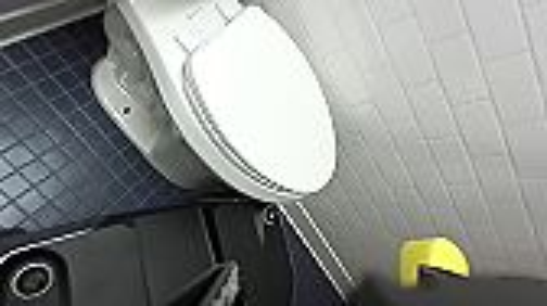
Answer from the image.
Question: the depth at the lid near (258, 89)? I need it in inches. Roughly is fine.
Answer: around 24 inches

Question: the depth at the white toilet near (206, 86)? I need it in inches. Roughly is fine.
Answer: around 20 inches

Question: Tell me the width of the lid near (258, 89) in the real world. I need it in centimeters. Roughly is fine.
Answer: around 41 centimeters

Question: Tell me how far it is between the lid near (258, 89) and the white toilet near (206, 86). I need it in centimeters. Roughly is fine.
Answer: around 13 centimeters

